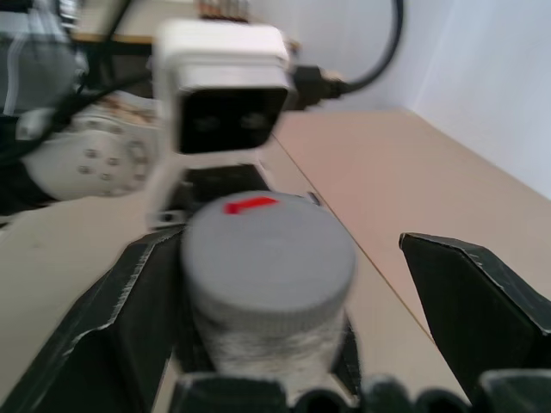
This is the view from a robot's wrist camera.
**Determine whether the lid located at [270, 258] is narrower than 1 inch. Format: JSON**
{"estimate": false}

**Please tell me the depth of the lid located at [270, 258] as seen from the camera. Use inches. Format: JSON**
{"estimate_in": 3.3}

